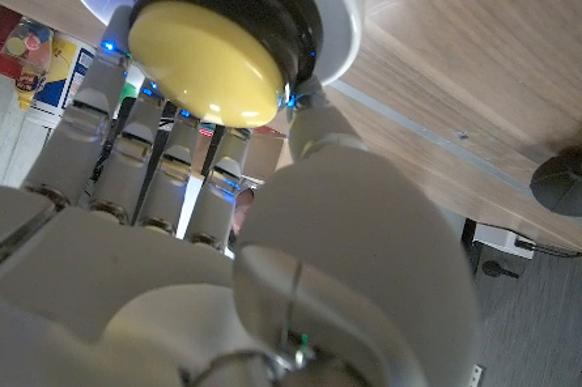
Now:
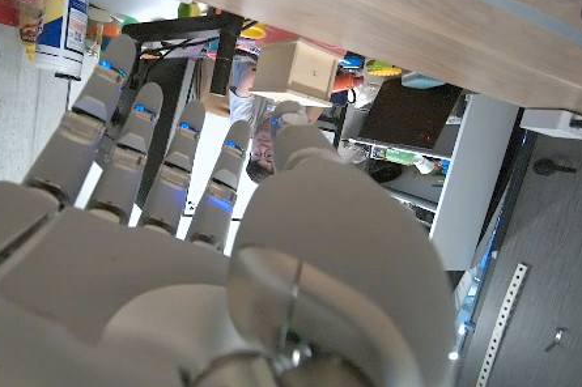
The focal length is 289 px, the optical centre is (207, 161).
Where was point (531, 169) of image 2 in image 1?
[480, 270]
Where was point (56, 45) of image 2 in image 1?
[54, 104]
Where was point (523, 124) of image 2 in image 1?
[476, 237]
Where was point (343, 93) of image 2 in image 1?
hidden
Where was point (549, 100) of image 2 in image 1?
[497, 220]
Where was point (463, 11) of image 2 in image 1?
[433, 153]
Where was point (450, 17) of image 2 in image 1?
[422, 154]
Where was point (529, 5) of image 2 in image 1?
[485, 161]
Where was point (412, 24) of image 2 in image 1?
[389, 151]
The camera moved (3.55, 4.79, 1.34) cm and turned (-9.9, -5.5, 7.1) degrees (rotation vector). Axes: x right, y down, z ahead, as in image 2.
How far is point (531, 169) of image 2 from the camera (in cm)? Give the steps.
Match in image 1: (480, 270)
Lens distortion: small, but non-square pixels can throw off triangulation
Depth by eye ≈ 170.8 cm
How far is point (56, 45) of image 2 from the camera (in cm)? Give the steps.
Match in image 1: (54, 104)
Lens distortion: small, but non-square pixels can throw off triangulation
Depth by eye ≈ 67.5 cm
